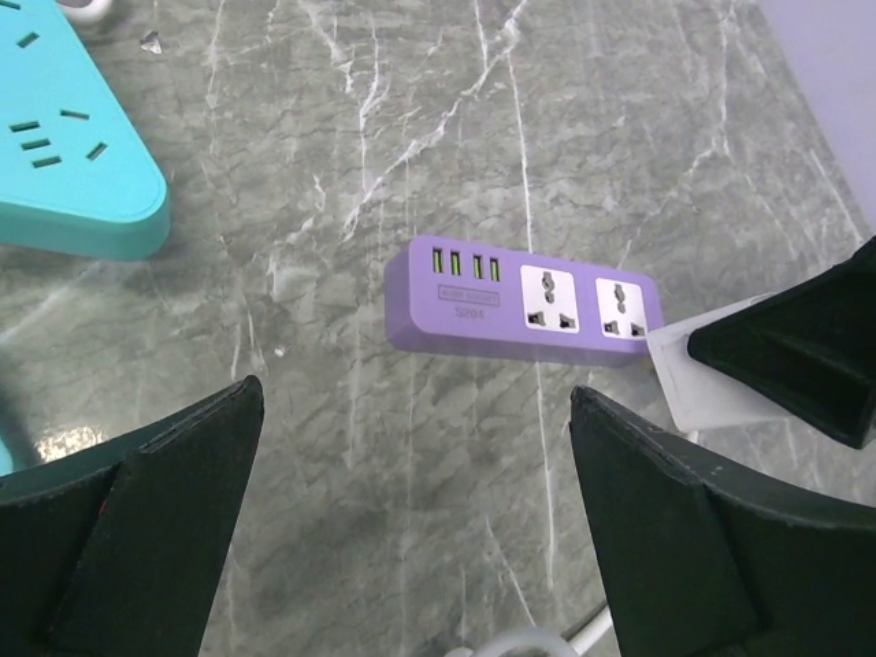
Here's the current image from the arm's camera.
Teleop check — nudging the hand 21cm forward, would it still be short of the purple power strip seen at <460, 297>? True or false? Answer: False
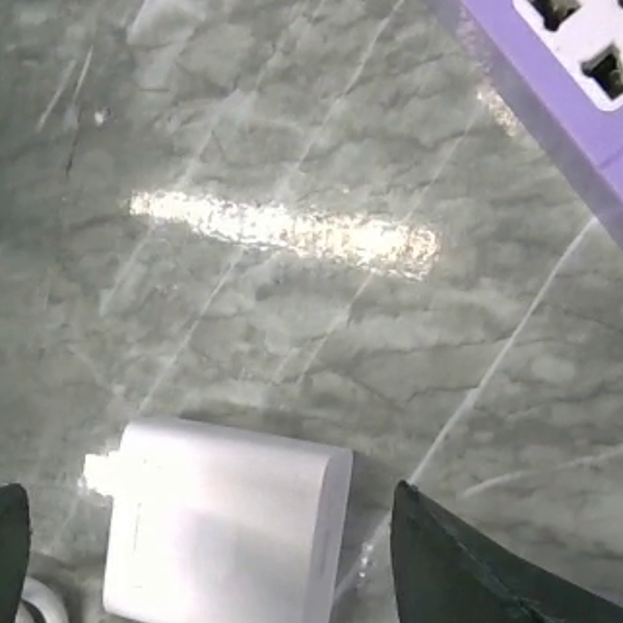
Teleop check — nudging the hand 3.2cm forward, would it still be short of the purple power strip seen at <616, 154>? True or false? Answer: True
